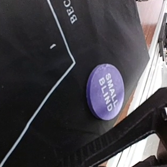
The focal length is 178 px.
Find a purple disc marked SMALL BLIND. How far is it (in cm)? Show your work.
Pixel: (105, 91)
Edges: (105, 63), (105, 120)
Size in pixels = 120 - 63 = 57 px
Real size ≈ 4.7 cm
Depth = focal length * real size / size in pixels = 178 * 4.7 / 57 = 14.7 cm
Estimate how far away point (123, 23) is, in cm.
17.4
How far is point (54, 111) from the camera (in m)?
0.103
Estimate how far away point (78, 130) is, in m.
0.127
